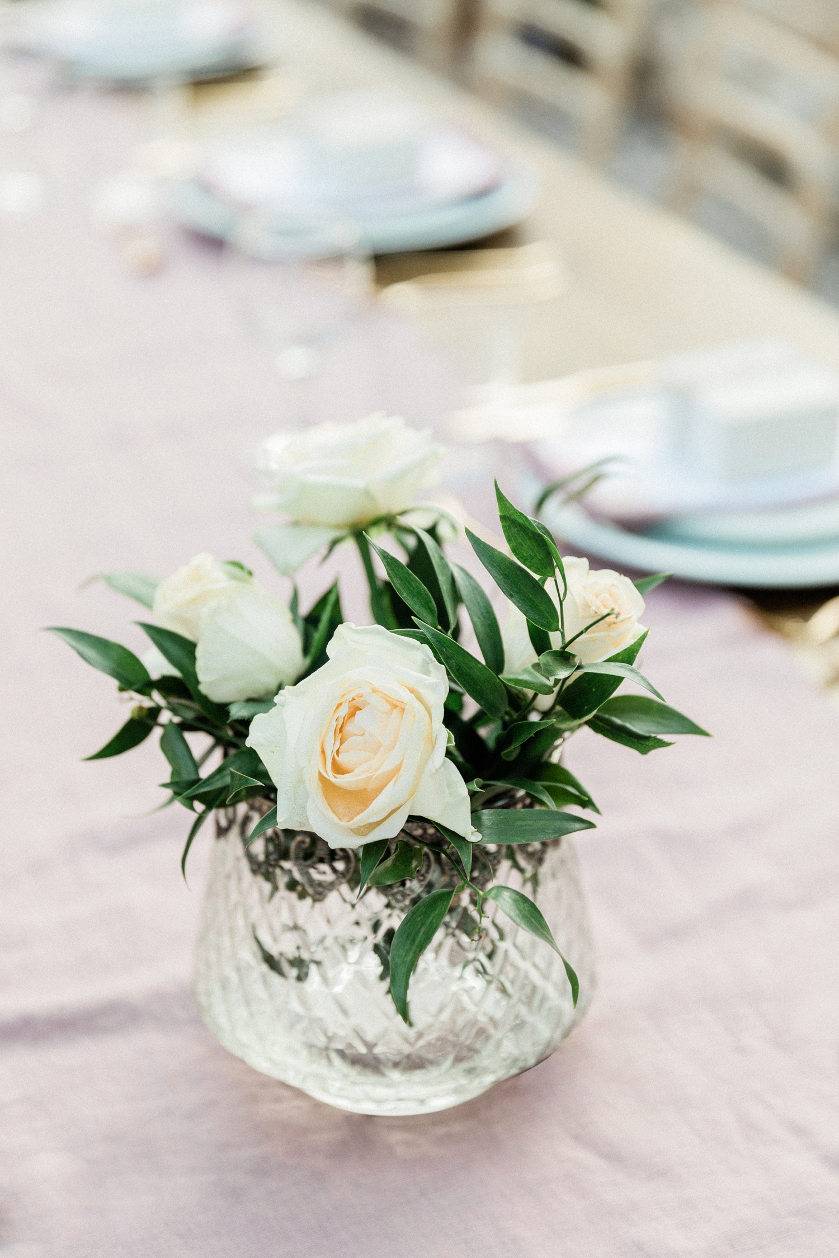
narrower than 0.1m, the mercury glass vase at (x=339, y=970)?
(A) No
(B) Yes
A
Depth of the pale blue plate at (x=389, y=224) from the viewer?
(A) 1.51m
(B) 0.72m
A
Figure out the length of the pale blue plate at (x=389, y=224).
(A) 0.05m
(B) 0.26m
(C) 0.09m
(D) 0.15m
B
